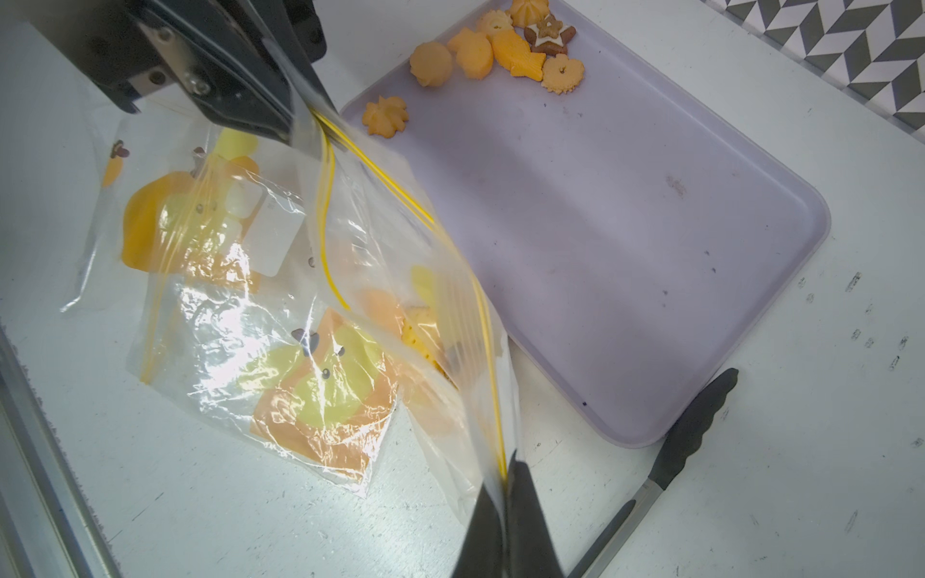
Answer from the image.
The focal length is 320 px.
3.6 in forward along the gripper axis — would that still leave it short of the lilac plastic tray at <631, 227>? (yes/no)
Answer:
Yes
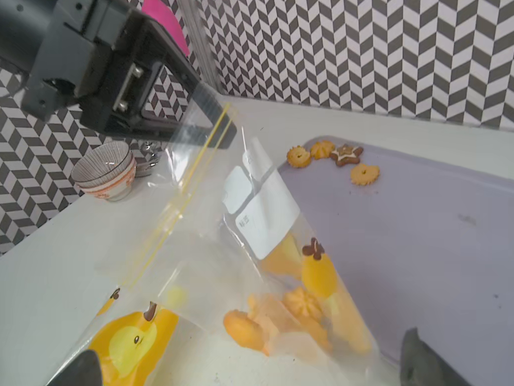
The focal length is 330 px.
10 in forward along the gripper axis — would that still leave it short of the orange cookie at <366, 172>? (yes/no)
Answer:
Yes
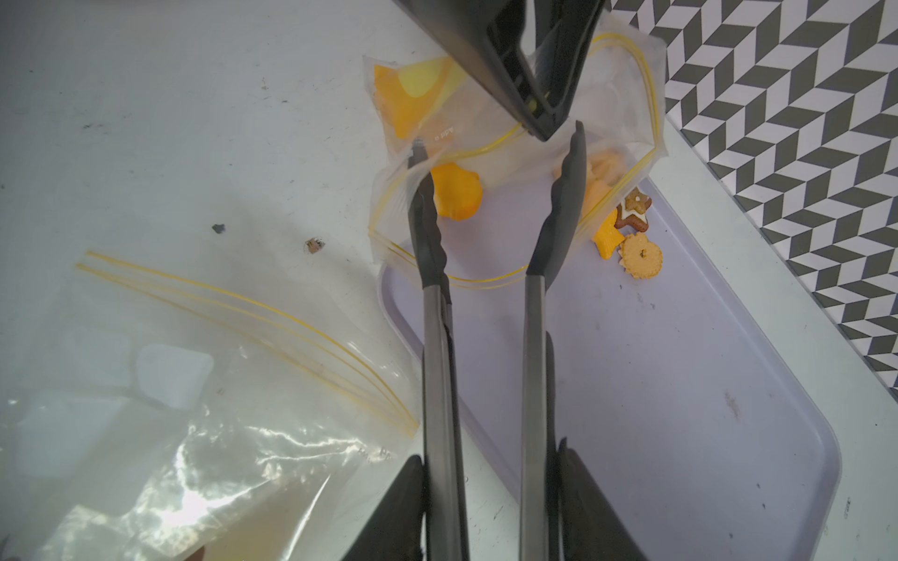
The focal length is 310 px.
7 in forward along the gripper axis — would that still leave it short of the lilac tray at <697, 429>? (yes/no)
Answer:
No
